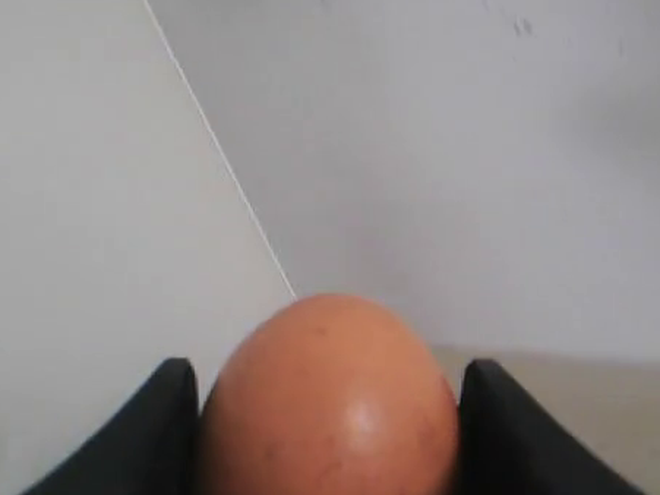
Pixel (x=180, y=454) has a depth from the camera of 0.102 m.
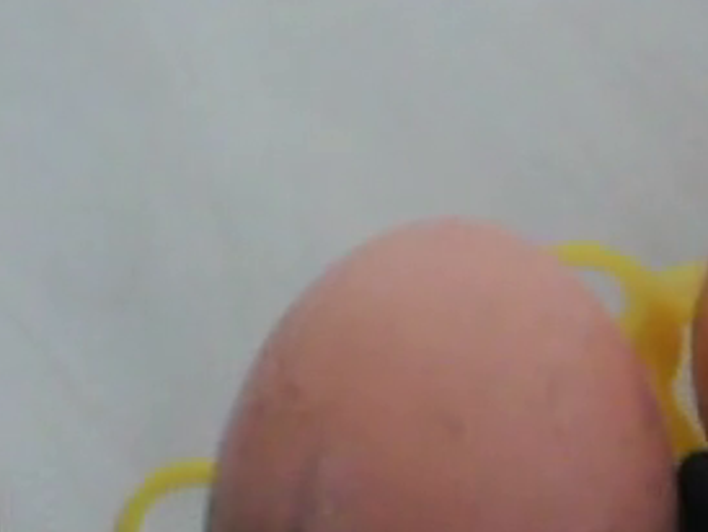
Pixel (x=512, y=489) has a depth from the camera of 0.096 m.
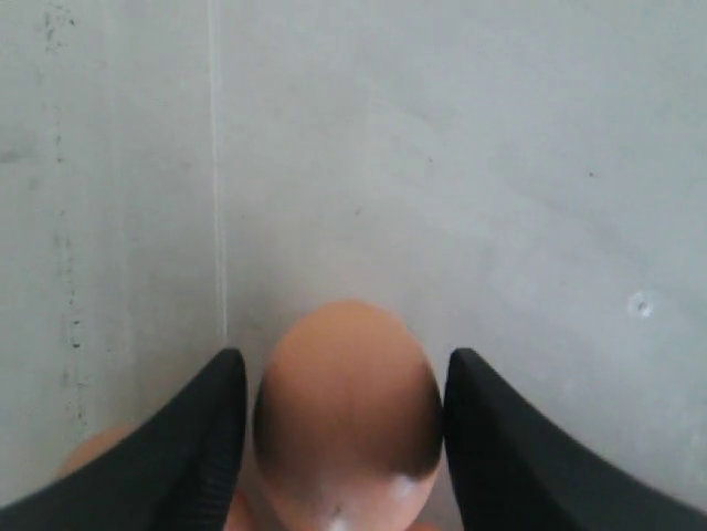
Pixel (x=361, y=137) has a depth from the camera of 0.142 m.
